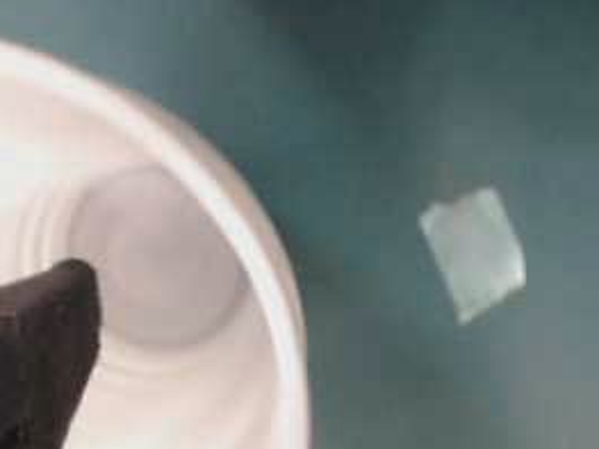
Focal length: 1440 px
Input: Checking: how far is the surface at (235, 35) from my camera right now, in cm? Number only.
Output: 20.7
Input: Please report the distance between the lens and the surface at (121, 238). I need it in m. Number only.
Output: 0.206
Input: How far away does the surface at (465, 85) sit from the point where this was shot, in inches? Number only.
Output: 7.9
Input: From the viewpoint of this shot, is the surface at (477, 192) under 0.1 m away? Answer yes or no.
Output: no
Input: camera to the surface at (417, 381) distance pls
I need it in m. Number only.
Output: 0.210
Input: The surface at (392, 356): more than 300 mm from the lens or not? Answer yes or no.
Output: no
